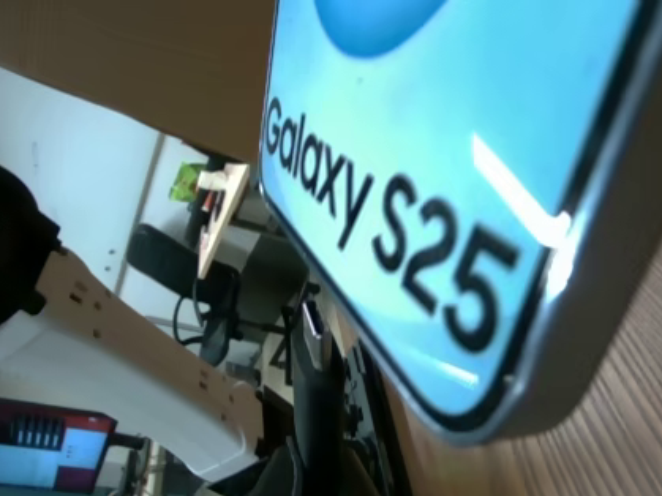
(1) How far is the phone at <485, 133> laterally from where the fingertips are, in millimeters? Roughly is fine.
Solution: For the phone at <485, 133>: 12mm to the right.
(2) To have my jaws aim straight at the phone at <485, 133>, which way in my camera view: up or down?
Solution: Up in the wrist-cam view.
